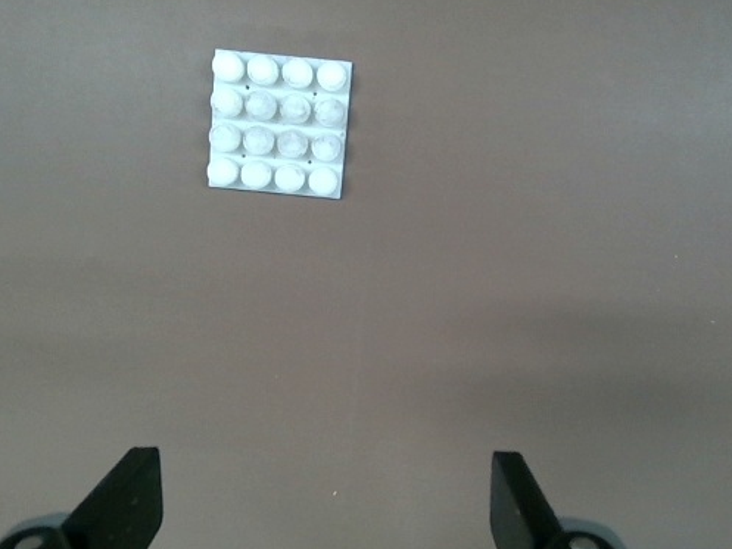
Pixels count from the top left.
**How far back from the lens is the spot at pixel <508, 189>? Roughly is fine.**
Around 542 millimetres.

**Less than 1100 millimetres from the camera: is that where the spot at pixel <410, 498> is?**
Yep.

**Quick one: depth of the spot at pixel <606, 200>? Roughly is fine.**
Around 542 millimetres.

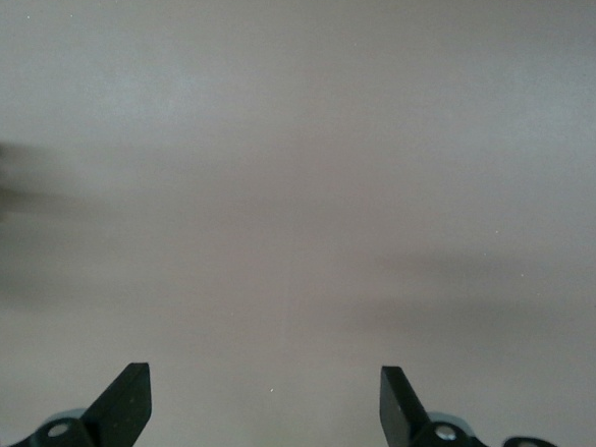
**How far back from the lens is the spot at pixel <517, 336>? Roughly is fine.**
Around 599 millimetres.

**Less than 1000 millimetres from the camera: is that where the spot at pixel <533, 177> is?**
Yep.

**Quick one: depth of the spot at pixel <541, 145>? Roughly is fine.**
Around 554 millimetres.

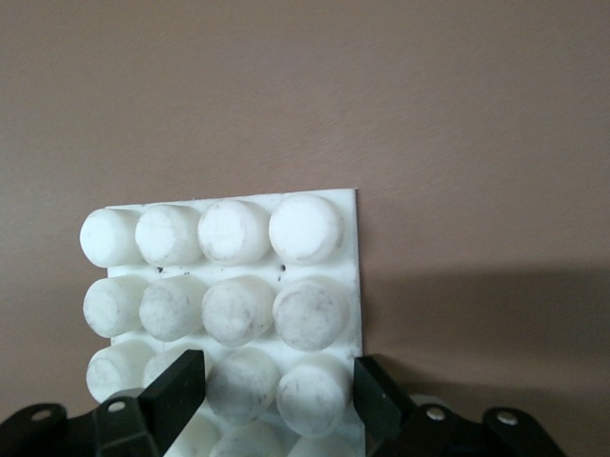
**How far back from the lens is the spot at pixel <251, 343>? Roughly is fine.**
Around 160 millimetres.

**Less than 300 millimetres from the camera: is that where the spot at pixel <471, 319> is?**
Yep.

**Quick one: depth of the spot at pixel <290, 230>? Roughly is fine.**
Around 138 millimetres.

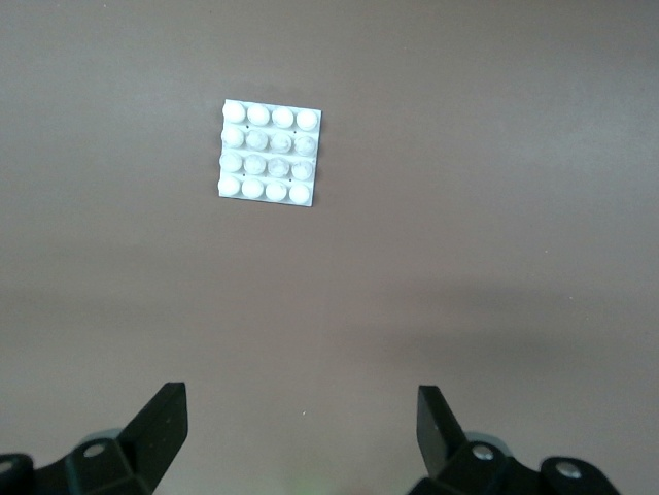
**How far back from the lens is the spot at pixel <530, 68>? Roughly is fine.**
Around 511 millimetres.

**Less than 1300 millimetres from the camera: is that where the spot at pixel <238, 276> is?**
Yep.

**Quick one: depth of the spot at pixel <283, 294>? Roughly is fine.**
Around 567 millimetres.

